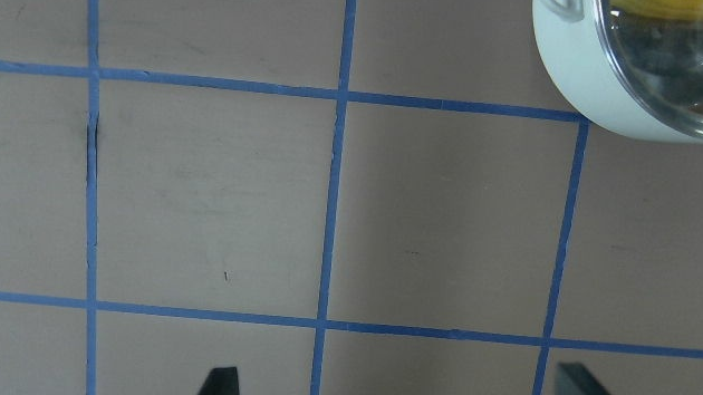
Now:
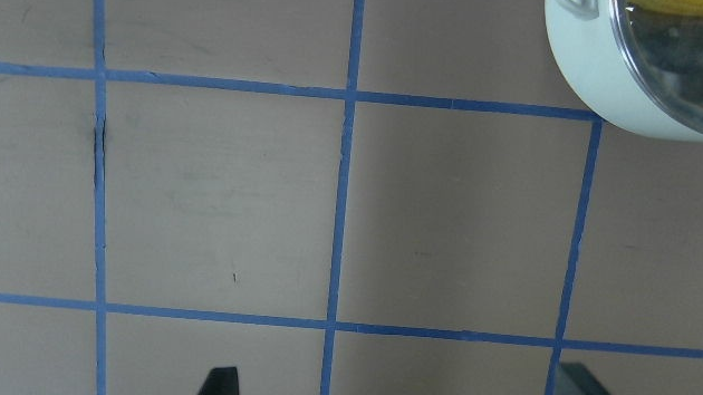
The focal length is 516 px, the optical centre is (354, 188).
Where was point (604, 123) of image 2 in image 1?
[590, 124]
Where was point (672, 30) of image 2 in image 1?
[655, 33]
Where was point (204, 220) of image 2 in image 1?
[196, 218]
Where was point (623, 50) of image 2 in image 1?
[607, 52]
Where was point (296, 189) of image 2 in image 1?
[287, 188]
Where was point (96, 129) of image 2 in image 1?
[89, 127]
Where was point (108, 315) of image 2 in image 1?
[99, 313]
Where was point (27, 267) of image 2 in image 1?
[18, 265]
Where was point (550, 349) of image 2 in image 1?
[538, 348]
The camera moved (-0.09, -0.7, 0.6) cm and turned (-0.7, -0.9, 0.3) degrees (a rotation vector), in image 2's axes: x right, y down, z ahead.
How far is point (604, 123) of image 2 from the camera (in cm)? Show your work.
Match in image 1: (590, 124)
Lens distortion: small
Without the rotation = (590, 124) rotated by (0.7, 0.9, -0.3) degrees = (600, 116)
Shift in y = 116 - 123 = -7 px, too small to triangulate
Estimated depth: about 49.8 cm
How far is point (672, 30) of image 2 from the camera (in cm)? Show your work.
Match in image 1: (655, 33)
Lens distortion: small
Without the rotation = (655, 33) rotated by (0.7, 0.9, -0.3) degrees = (666, 23)
Shift in y = 23 - 30 = -7 px, too small to triangulate
Estimated depth: about 43.4 cm
